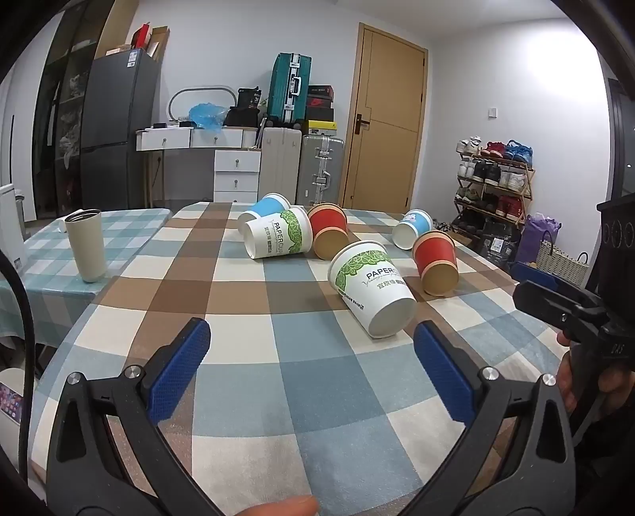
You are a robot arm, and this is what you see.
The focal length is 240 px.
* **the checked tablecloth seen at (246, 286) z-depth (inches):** 11.7
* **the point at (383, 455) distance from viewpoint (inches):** 4.6
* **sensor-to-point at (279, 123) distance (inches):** 70.1
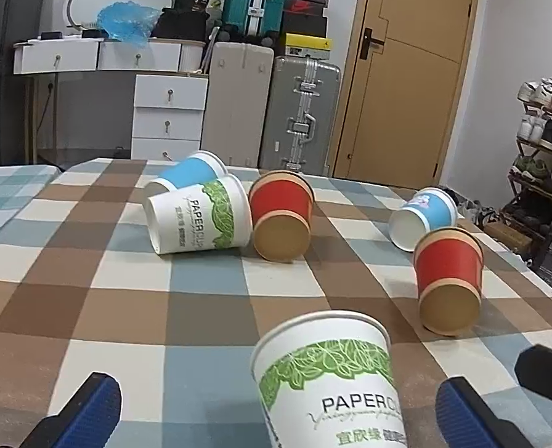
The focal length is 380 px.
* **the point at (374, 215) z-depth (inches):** 23.4
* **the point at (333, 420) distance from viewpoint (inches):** 5.2
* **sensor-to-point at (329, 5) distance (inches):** 91.5
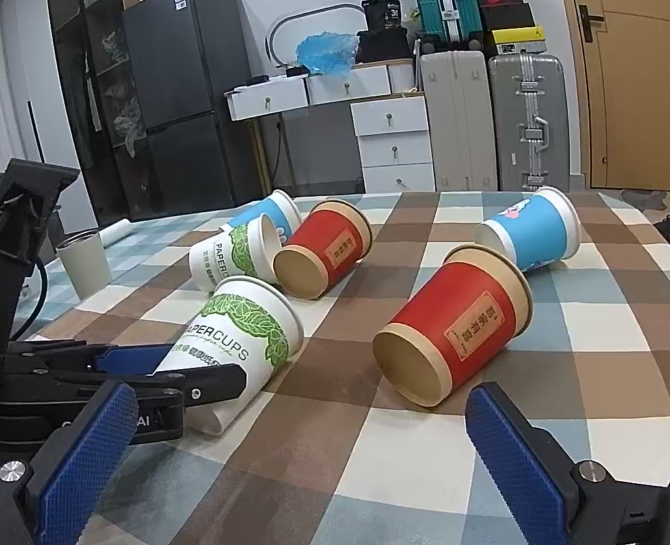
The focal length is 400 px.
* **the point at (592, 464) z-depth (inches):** 2.6
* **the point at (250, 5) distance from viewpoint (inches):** 85.3
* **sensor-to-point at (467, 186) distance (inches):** 72.7
